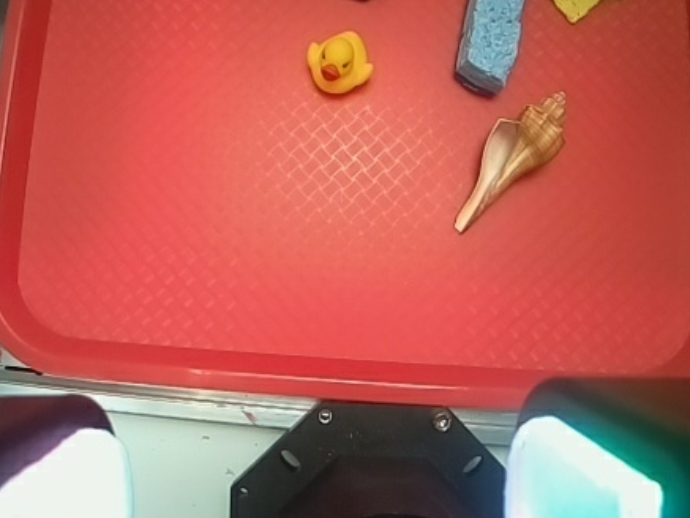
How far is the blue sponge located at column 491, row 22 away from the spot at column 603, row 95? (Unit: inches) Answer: ~3.0 in
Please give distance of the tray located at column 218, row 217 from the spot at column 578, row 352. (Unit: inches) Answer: ~8.2 in
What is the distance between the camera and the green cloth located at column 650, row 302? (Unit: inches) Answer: can't see any green cloth
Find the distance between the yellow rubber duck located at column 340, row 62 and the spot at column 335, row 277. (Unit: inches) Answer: ~4.5 in
